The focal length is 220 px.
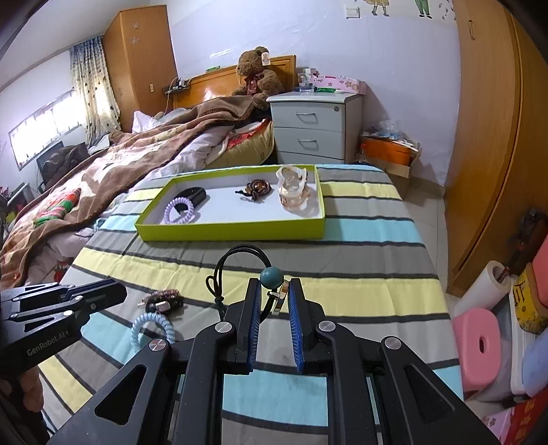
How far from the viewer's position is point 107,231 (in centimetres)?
34.0

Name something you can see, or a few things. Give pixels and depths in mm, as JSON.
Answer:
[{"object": "dark clip", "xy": [163, 303], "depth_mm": 189}, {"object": "teal bead", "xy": [271, 276], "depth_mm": 113}]

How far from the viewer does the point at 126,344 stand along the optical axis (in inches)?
6.54

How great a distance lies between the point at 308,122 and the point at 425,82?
80.2 centimetres

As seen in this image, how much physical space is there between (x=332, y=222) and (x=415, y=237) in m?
0.119

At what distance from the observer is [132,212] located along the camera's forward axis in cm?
38.2

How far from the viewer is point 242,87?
3.806 ft

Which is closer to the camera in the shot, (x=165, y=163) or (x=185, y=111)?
(x=165, y=163)

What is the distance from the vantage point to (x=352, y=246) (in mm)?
247

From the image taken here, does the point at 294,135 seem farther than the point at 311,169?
Yes

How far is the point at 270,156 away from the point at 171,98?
5.196 feet

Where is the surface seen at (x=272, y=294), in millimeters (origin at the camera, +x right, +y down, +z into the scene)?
(-1, 39, 113)

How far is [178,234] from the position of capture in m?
0.277

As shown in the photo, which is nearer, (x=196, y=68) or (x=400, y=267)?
(x=400, y=267)

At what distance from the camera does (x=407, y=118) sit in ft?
3.339

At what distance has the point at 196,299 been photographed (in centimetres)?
21.2

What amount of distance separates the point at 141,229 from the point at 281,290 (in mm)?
263

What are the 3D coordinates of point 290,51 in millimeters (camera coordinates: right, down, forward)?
(113, -1184, 1145)
